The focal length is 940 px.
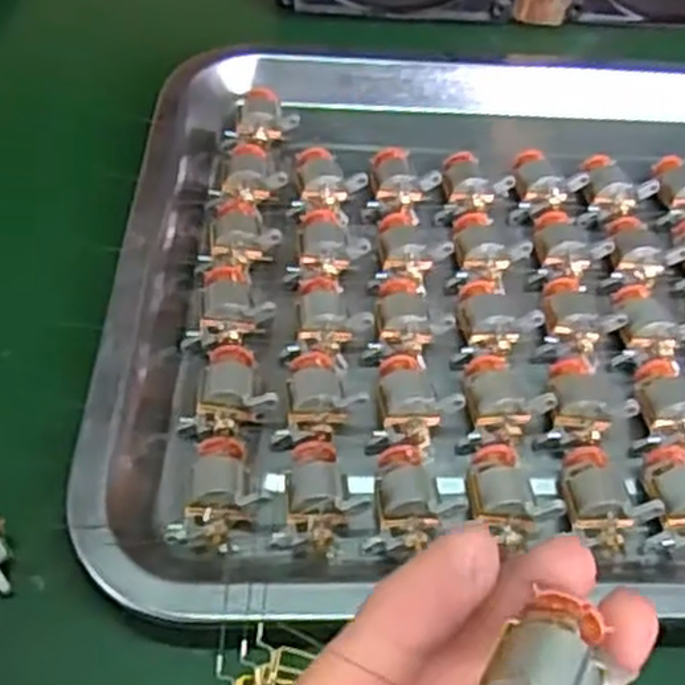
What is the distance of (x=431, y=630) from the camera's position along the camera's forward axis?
0.167 metres

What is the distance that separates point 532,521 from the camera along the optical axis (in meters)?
0.275

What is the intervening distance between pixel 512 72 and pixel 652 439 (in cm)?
25.3

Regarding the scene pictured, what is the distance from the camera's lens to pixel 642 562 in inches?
11.31

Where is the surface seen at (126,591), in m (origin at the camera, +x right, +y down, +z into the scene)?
(-0.057, 0.066, 0.260)

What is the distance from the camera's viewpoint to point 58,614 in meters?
0.274

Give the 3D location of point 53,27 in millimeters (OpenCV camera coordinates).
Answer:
(-143, -157, 468)

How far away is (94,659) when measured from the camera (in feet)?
0.876

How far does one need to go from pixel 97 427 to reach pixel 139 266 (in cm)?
6.8

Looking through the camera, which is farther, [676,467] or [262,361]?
[262,361]

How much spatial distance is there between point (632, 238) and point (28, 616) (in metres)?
0.245

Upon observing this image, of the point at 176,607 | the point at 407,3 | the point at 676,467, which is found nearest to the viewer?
the point at 176,607

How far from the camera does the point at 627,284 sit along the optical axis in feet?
1.124

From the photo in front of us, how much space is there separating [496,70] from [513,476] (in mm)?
272

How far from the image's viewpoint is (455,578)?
6.59 inches

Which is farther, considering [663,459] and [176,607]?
[663,459]

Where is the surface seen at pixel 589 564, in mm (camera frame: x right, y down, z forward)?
(46, 41, 175)

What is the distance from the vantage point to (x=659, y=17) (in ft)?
1.529

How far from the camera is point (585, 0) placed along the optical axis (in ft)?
1.511

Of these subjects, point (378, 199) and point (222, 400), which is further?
point (378, 199)

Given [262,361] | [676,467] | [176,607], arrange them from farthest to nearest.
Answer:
[262,361] → [676,467] → [176,607]

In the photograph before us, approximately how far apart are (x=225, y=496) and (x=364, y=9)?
0.924 feet

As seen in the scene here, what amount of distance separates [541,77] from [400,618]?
374mm
